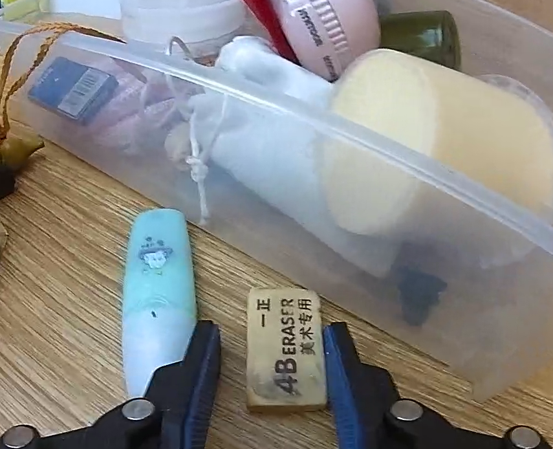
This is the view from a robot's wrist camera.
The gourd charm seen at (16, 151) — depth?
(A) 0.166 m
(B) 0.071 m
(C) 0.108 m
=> A
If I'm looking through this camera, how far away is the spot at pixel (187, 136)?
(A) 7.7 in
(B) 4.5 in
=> B
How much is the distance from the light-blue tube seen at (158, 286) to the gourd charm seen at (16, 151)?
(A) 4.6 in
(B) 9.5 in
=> A
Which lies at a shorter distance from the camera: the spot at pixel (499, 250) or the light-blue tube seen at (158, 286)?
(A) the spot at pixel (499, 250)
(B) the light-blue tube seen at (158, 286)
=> A
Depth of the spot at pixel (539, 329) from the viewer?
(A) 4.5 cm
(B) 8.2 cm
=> B
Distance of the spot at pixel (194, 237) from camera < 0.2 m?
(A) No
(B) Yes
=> B
